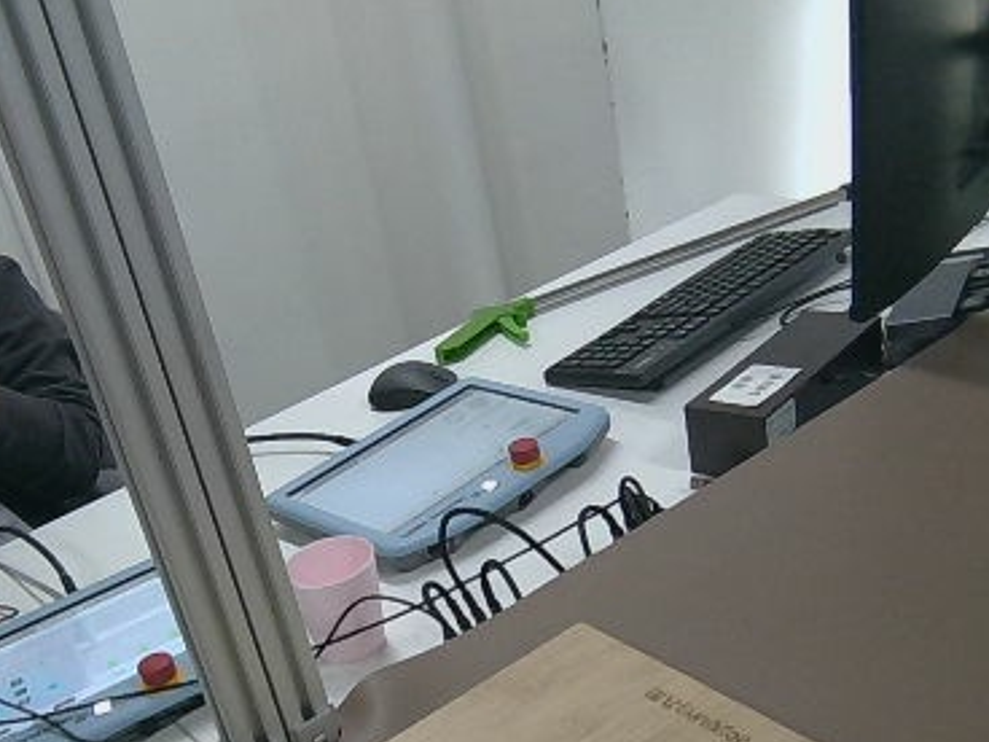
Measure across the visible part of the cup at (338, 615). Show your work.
Real size ≈ 9.7 cm
Edge pixels: (328, 539), (345, 659)
Size in pixels = √((345 - 328)² + (659 - 539)²) = 121 px
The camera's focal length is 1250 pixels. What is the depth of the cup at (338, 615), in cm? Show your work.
Depth = focal length · real size / size in pixels = 1250 · 9.7 / 121 = 100.2 cm
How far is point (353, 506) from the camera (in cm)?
117.1
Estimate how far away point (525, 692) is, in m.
0.723
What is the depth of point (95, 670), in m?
1.016
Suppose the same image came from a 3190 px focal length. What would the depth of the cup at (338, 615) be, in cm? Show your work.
Depth = focal length · real size / size in pixels = 3190 · 9.7 / 121 = 255.7 cm
